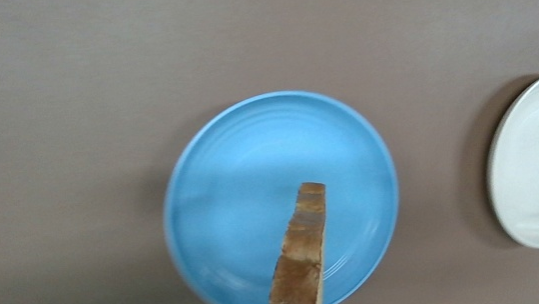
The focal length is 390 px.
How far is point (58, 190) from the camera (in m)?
0.283
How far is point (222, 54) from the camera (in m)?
0.300
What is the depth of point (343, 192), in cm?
36.0
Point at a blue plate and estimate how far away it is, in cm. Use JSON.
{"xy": [238, 178], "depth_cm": 32.0}
